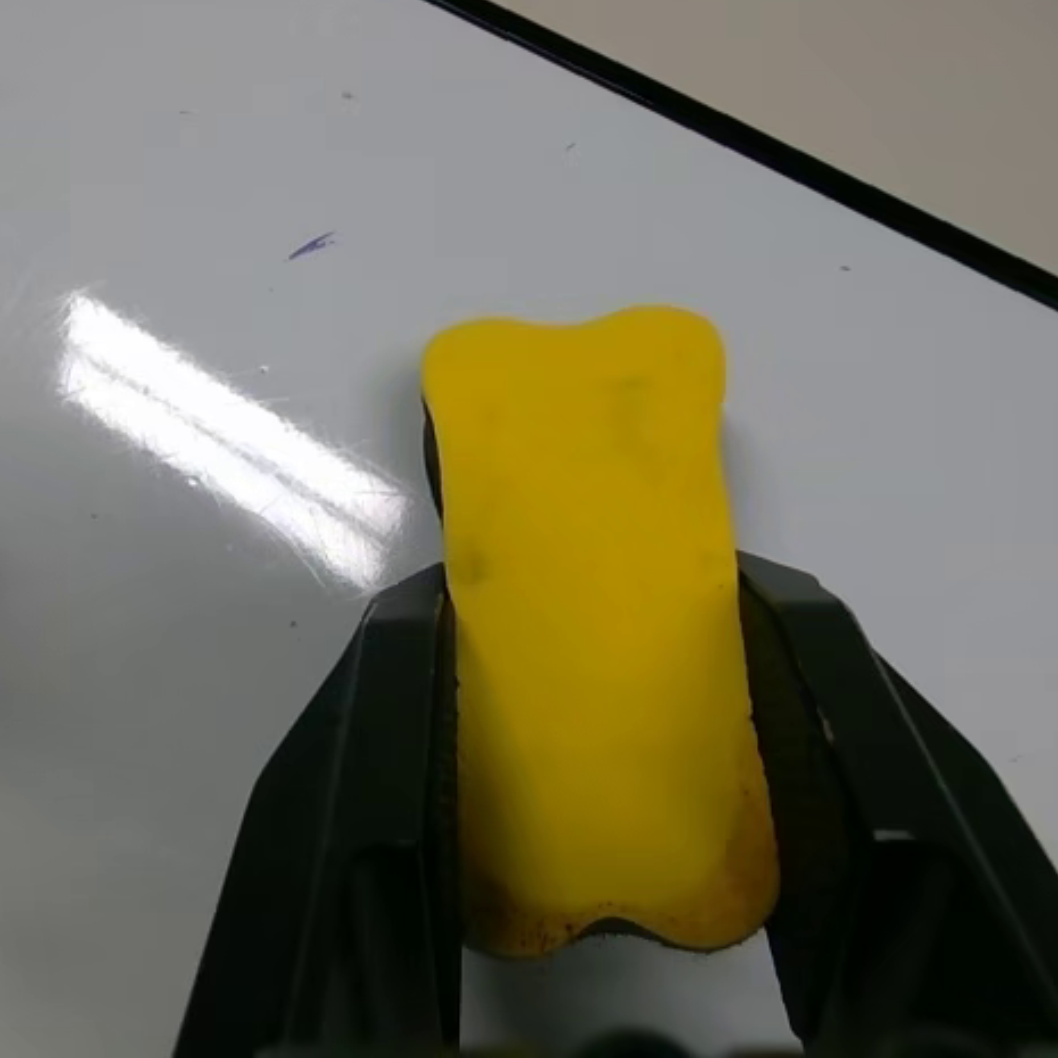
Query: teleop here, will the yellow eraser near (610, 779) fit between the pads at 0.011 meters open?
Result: no
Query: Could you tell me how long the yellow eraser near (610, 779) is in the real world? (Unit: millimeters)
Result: 62 millimeters
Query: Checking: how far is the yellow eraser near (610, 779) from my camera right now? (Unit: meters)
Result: 0.081 meters
